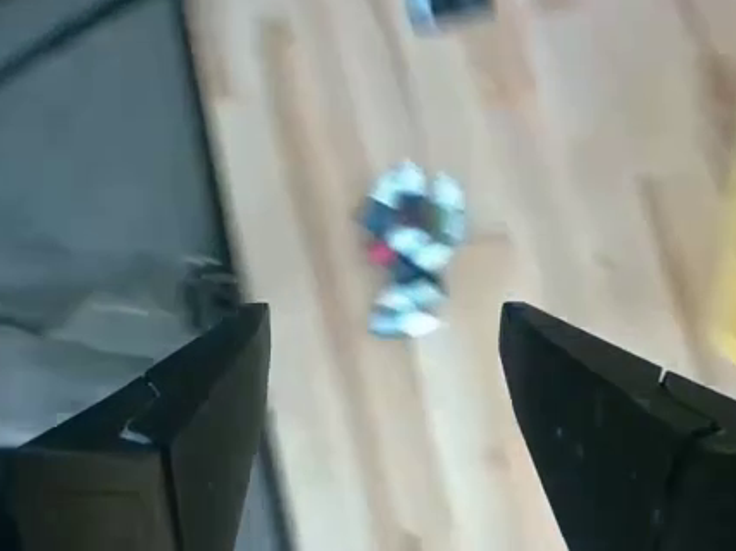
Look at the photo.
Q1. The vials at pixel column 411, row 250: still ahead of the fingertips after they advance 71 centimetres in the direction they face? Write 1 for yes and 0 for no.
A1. 0

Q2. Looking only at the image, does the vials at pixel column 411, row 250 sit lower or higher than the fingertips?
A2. Higher

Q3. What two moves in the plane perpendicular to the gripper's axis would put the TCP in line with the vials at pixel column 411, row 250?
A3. Right: 0.039 metres and down: 0.100 metres

